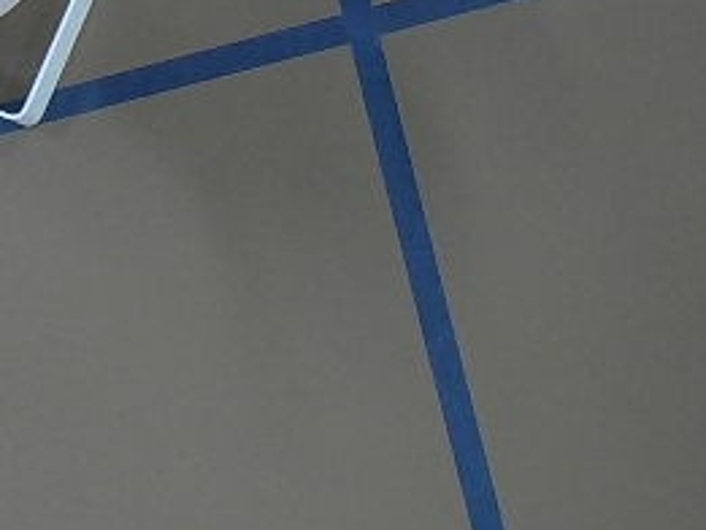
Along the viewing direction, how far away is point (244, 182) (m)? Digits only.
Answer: 0.405
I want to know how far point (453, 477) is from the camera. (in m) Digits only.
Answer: 0.396
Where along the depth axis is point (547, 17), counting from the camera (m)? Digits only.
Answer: 0.398
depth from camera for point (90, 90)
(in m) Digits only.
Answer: 0.410
